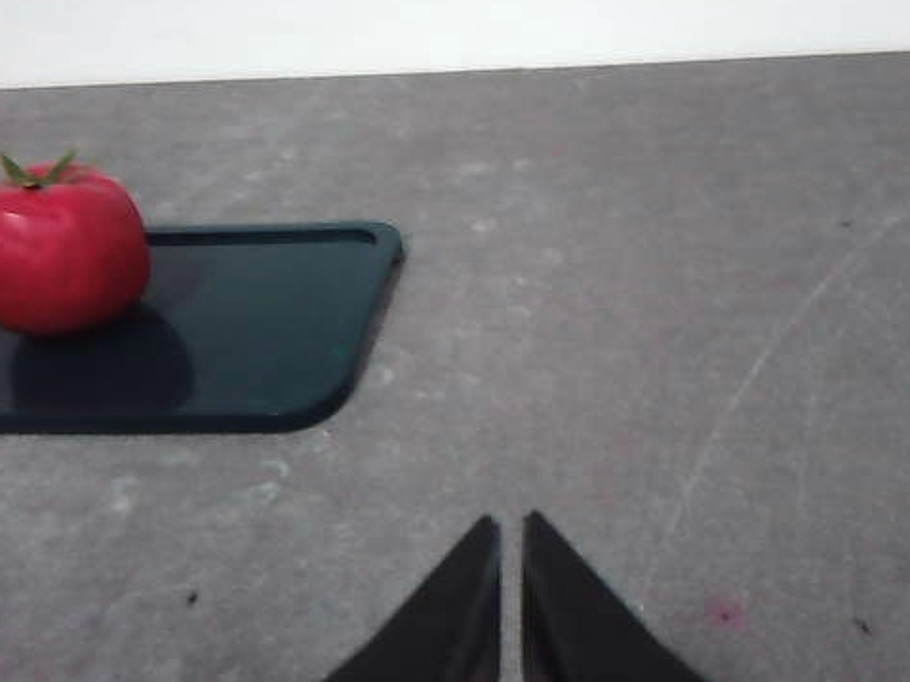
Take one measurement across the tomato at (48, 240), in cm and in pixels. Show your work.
Physical size ≈ 7.6 cm
Edges: (44, 164), (54, 333)
Apparent size = √((54 − 44)² + (333 − 164)²) = 169 px
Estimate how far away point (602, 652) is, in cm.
8.3
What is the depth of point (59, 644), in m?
0.251
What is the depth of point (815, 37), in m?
0.662
